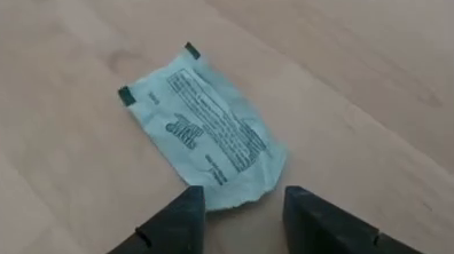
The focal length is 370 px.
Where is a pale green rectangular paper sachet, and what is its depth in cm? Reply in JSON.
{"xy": [205, 129], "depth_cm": 12.1}
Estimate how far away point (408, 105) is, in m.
0.12
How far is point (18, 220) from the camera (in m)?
0.12
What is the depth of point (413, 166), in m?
0.11
